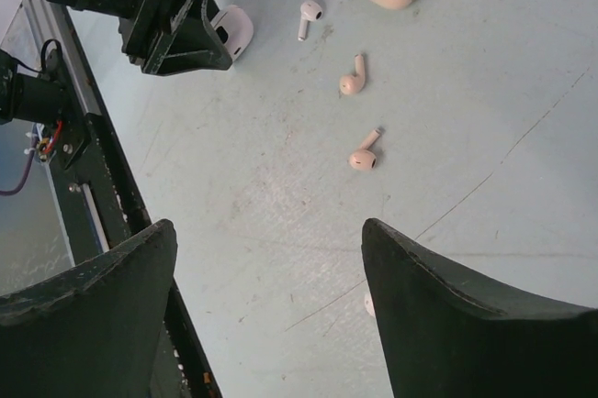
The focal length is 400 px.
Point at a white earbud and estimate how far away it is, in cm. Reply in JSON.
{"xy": [353, 82], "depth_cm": 29.0}
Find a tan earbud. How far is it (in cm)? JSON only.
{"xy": [361, 159], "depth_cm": 27.9}
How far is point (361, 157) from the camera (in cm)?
27.9
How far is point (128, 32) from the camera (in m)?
0.292
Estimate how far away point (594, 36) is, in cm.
21.6
